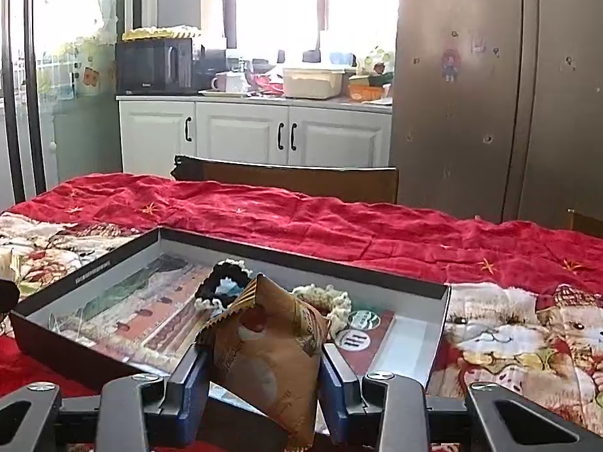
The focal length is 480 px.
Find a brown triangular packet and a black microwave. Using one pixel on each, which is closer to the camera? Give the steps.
Brown triangular packet: pixel (268, 340), depth: about 12.4 cm
Black microwave: pixel (151, 66), depth: about 213.1 cm
Depths: 12.4 < 213.1
Answer: brown triangular packet
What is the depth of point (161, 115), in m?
2.160
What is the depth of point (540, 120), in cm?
124.5
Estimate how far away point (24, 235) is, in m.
0.603
